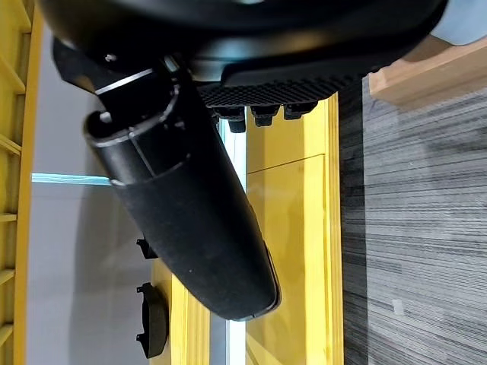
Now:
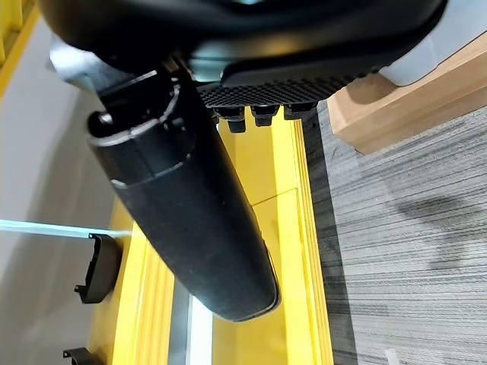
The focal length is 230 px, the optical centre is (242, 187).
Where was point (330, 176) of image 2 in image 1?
[366, 133]
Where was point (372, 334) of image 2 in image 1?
[383, 285]
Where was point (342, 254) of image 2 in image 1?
[366, 214]
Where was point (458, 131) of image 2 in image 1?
out of view
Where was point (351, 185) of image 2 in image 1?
[387, 145]
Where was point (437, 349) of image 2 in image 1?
[440, 307]
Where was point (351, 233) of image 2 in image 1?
[378, 195]
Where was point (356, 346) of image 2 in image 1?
[367, 292]
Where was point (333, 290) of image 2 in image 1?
[353, 245]
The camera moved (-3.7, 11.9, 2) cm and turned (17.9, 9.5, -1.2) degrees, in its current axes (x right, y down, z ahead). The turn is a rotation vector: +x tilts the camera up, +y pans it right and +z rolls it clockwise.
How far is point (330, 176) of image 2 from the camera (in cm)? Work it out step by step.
Match in image 1: (366, 133)
Lens distortion: small
Without the rotation = (366, 133) rotated by (-17.9, -9.5, 1.2) degrees = (319, 209)
Parallax in y = 209 − 176 = 33 px
Pixels from centre = 209 − 187 = 22 px
Depth = (focal length × move down − pixels from centre × move ahead) / parallax = (230 × 11.9 − 22 × 2) / 33 = (2737 − 44) / 33 = 2693 / 33 = 81.6 cm
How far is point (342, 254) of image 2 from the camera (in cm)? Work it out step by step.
Match in image 1: (366, 214)
Lens distortion: small
Without the rotation = (366, 214) rotated by (-17.9, -9.5, 1.2) degrees = (327, 290)
Parallax in y = 290 − 254 = 36 px
Pixels from centre = 290 − 187 = 103 px
Depth = (focal length × move down − pixels from centre × move ahead) / parallax = (230 × 11.9 − 103 × 2) / 36 = (2737 − 206) / 36 = 2531 / 36 = 70.3 cm
